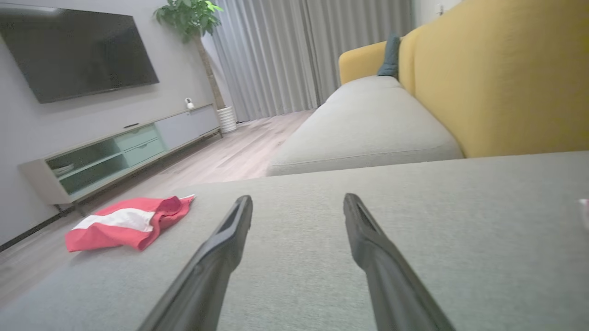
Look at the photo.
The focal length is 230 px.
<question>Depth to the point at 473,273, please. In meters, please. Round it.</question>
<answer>0.19m.</answer>
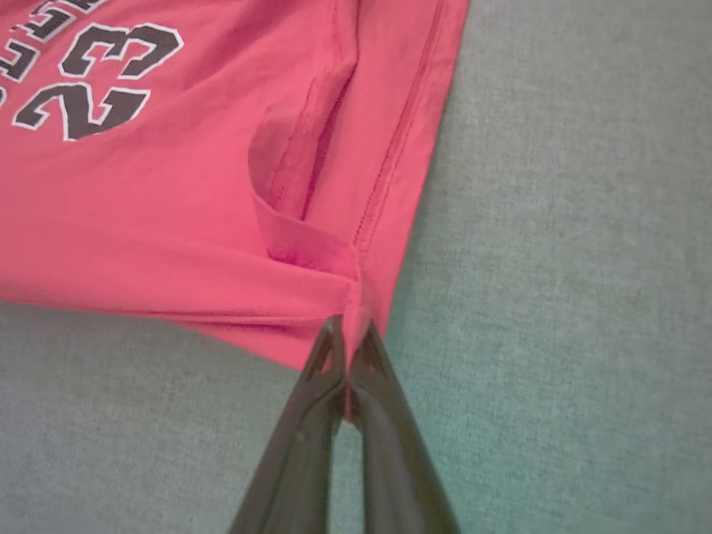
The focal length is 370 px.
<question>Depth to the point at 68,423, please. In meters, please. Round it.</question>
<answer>0.16m.</answer>
